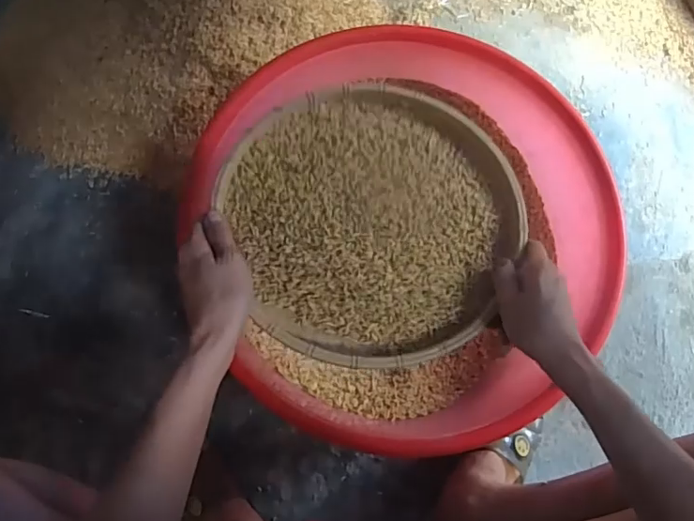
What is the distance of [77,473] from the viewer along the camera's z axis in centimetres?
62.2

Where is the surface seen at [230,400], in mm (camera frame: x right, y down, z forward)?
(-137, 161, 649)

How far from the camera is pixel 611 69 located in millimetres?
792

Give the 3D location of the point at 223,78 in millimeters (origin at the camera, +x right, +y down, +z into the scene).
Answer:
(-158, -237, 709)

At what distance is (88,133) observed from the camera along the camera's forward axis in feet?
2.368

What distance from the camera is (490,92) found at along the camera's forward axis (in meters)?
0.671

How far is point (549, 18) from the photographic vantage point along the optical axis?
0.804 m

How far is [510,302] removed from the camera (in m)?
0.437

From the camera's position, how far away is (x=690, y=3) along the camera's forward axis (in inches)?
31.84

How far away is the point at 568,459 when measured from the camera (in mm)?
662

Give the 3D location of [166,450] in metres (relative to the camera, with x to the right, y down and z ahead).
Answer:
(-0.129, 0.131, 0.378)

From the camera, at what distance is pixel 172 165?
2.355 feet

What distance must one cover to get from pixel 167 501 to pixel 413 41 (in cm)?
54.6

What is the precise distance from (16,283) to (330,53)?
49.5cm
